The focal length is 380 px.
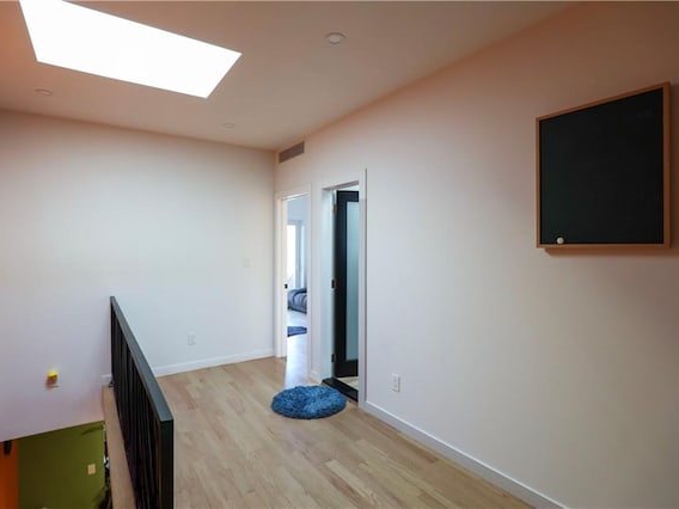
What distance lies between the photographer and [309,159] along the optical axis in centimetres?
406

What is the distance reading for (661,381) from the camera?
1.65 metres

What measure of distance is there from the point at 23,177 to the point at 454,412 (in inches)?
158

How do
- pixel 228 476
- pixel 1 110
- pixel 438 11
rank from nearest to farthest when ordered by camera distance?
pixel 438 11 → pixel 228 476 → pixel 1 110

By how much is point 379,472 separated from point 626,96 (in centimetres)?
238

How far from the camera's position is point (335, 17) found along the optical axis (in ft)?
6.43

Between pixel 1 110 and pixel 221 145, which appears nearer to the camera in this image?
pixel 1 110

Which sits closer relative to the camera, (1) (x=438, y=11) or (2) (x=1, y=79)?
(1) (x=438, y=11)

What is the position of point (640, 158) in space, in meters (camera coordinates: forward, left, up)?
(1.65, -1.27, 0.41)

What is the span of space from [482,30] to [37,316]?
4.12m

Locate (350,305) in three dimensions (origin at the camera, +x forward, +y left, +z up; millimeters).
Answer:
(4098, -117, -542)

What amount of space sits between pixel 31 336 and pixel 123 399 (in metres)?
1.43

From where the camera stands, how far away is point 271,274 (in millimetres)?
4839

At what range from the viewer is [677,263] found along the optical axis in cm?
160

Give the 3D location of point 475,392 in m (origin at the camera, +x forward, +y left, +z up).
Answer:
(2.41, -0.84, -0.86)

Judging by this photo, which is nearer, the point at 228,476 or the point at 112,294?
the point at 228,476

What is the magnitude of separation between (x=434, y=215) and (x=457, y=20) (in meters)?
1.15

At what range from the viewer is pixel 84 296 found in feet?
11.8

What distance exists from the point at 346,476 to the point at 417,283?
1.34m

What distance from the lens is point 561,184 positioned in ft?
6.32

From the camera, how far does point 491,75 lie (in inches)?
90.1

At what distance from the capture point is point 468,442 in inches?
96.5

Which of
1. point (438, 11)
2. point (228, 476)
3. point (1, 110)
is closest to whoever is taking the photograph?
point (438, 11)
